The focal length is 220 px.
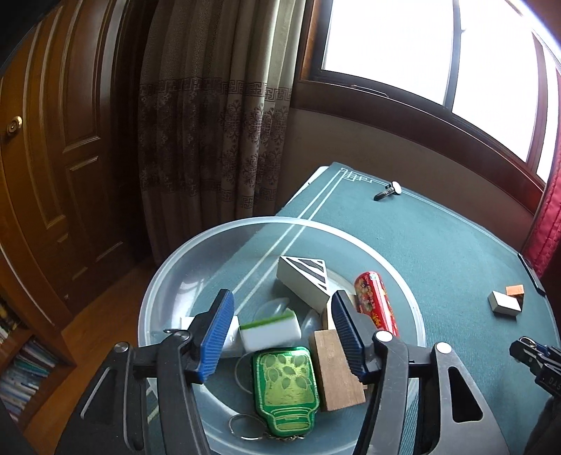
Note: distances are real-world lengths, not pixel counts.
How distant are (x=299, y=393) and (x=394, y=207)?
0.385m

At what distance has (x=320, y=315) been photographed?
0.584ft

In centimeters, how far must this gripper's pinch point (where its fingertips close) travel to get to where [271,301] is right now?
6.2

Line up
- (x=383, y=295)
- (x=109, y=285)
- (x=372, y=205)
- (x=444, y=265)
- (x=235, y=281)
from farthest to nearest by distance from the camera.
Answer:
(x=109, y=285), (x=372, y=205), (x=444, y=265), (x=235, y=281), (x=383, y=295)

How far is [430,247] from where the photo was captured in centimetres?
28.9

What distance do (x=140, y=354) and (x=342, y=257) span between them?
0.205m

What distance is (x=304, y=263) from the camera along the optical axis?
188 mm

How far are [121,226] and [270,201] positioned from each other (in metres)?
0.752

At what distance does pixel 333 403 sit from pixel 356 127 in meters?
0.734

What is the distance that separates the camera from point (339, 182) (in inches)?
17.27

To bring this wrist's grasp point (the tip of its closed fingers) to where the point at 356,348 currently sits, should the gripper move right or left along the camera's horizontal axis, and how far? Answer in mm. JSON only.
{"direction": "right", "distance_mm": 30}

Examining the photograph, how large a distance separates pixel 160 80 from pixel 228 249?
729 mm

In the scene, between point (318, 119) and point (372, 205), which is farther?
point (318, 119)

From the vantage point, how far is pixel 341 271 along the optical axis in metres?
0.226

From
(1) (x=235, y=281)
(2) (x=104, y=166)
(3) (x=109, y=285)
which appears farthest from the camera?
(3) (x=109, y=285)

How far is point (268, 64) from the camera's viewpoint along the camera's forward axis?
19.75 inches

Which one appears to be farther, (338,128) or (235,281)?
(338,128)

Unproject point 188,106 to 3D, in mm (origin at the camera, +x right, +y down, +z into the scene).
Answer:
(-308, -438, 579)

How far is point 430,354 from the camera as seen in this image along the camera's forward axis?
0.205 feet

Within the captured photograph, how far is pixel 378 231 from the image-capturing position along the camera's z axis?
306mm

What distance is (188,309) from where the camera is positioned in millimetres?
166

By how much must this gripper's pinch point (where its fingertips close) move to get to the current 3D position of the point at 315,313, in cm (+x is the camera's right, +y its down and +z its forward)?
(3.1, 3.3, 4.9)

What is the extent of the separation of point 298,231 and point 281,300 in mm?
84

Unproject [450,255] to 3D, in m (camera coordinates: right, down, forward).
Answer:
(0.287, 0.032, 0.279)

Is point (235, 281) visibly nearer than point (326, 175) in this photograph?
Yes

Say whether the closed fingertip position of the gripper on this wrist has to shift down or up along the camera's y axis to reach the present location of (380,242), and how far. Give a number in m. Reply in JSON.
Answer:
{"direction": "up", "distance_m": 0.026}

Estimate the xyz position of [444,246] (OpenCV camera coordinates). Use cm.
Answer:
(28.7, 1.8, 29.8)
